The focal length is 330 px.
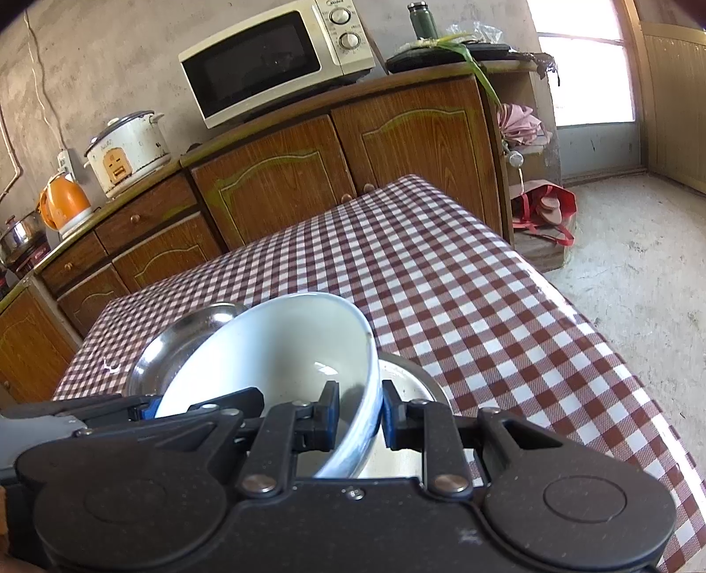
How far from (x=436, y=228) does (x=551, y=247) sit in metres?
0.68

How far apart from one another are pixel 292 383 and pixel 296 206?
68.4 cm

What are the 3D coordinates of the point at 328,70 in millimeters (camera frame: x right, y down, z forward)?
(-61, -579, 642)

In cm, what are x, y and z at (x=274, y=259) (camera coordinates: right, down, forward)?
(-14.3, -8.8, 57.3)

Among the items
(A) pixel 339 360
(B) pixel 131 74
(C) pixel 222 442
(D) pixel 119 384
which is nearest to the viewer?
(C) pixel 222 442

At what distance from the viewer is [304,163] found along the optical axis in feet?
2.36

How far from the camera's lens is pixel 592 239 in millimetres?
1005

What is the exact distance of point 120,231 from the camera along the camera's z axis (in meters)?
0.76

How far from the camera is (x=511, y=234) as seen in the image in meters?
0.89

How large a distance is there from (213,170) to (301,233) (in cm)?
31.4

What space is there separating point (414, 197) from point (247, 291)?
352mm

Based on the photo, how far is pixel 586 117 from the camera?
1213mm

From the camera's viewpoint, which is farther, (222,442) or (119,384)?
(119,384)

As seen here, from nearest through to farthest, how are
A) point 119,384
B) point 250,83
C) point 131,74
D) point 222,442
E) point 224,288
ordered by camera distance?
point 222,442
point 119,384
point 224,288
point 250,83
point 131,74

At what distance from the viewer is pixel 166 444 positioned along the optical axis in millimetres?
69

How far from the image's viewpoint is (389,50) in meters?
0.92

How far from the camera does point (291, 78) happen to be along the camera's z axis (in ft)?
2.13

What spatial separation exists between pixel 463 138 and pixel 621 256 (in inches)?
29.90

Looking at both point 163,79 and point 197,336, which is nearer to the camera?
point 197,336

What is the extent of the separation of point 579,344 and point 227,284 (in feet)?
1.78

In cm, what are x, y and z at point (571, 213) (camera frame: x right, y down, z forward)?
(77.3, -34.1, 94.6)

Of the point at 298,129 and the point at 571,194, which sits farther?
the point at 571,194

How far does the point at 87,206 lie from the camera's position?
0.85 metres
